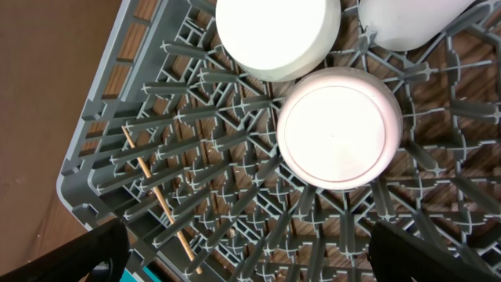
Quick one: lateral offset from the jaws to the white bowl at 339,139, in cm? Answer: 7.4 cm right
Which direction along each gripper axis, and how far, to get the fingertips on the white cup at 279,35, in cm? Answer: 2.5 cm right, 6.2 cm up, 16.3 cm forward
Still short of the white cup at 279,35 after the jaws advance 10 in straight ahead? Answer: No
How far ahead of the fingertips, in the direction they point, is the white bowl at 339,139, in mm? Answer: Roughly 119 mm
